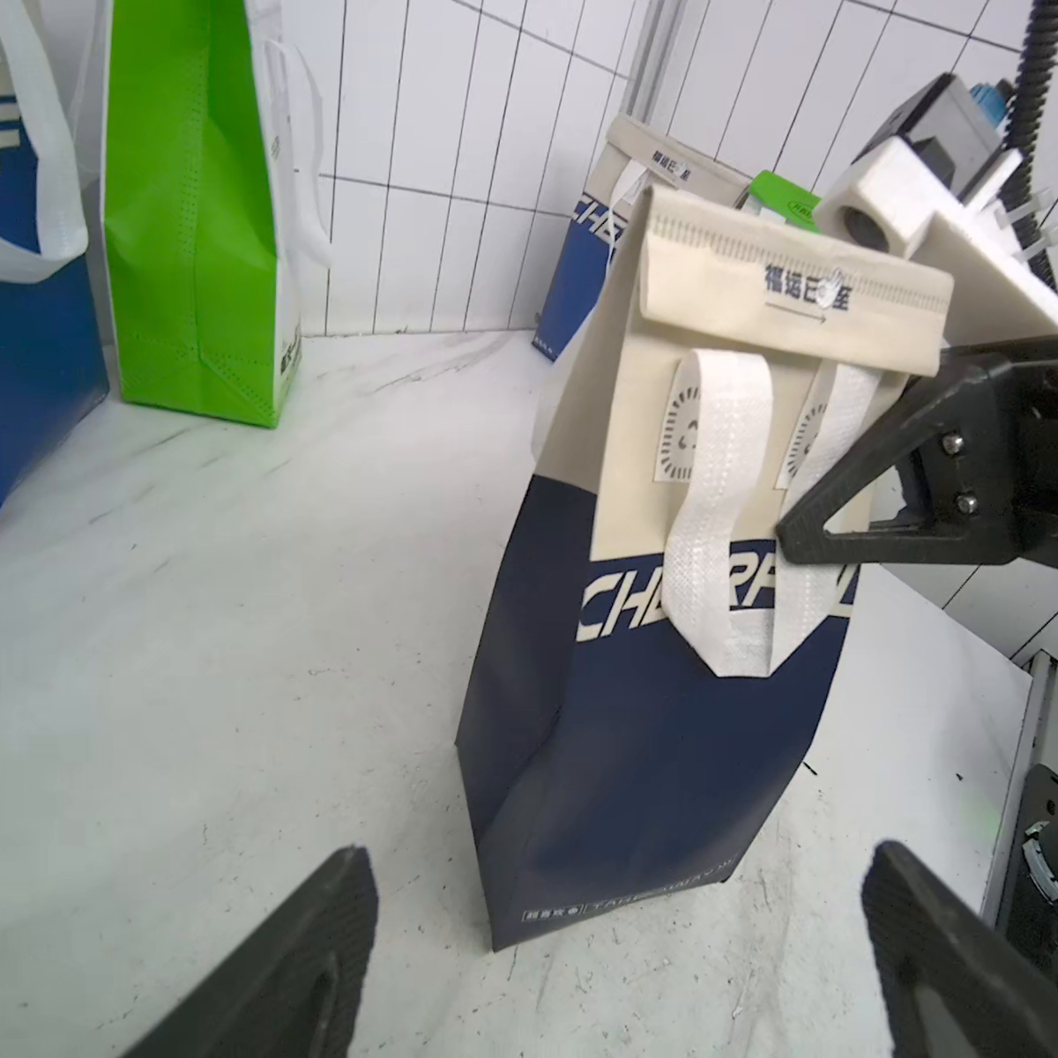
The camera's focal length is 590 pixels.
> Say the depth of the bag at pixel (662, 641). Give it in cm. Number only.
19.0
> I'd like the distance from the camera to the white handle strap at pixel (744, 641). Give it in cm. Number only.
20.3
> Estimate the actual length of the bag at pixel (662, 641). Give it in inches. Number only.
9.9
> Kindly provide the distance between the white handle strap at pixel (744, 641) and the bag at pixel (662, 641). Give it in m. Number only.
0.032
